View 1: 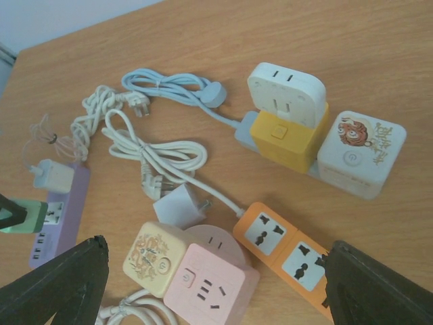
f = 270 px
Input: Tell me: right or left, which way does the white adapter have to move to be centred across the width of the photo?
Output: Left
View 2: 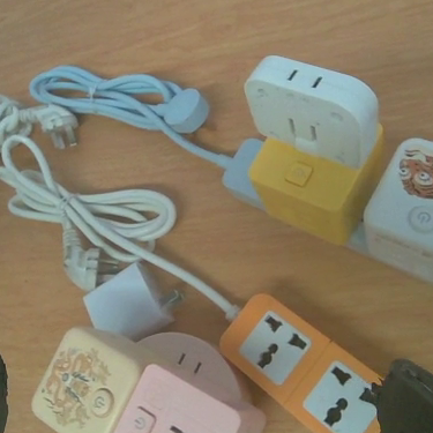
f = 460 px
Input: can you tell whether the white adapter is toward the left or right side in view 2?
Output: Right
